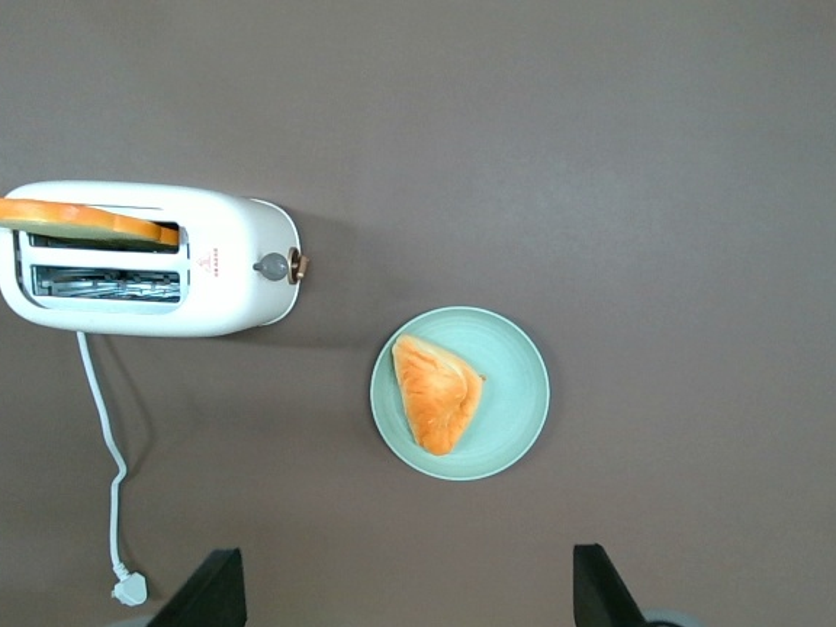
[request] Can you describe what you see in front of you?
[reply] A white toaster with a slice of bread in one slot sits on a plain grey-brown surface, with its power cord trailing off to an unconnected plug. Near it is a pale green plate holding a golden-brown piece of pastry or bread. The dark tips of my gripper show at the bottom of the view.
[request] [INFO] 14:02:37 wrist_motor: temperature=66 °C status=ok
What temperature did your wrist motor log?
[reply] 66 °C
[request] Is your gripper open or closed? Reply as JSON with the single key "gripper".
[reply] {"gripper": "open"}
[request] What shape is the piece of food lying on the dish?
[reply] It is roughly triangular.
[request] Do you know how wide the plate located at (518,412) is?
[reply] 202 millimetres
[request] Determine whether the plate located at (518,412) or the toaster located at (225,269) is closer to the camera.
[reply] The toaster
